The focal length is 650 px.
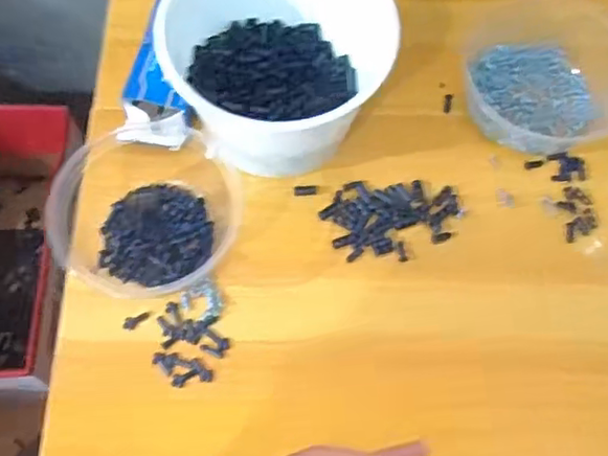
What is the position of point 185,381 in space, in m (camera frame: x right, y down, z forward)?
(-0.087, 0.113, 0.472)

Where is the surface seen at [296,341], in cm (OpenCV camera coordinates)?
(-0.6, 8.5, 48.3)

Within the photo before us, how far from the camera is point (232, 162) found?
465mm

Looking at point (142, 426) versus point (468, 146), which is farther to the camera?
point (468, 146)

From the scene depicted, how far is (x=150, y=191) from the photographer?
0.52 metres

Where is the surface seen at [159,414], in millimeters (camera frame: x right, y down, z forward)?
(-105, 136, 463)

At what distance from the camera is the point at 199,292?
1.630 ft

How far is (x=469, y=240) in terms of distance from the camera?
520 millimetres

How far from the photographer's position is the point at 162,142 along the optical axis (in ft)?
1.74

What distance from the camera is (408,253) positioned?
51.0cm

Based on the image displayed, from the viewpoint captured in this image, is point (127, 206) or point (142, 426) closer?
point (142, 426)

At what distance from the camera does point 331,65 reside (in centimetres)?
54.2

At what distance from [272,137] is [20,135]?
67.9cm

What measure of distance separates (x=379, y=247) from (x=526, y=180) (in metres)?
0.14

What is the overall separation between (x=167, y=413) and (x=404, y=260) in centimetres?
21.2

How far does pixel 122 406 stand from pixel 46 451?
5.9 centimetres

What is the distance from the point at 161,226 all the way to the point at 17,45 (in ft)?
2.16

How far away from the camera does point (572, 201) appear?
1.739 feet

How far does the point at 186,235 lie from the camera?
1.649 ft

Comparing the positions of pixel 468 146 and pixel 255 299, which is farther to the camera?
pixel 468 146

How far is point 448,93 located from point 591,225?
0.529ft
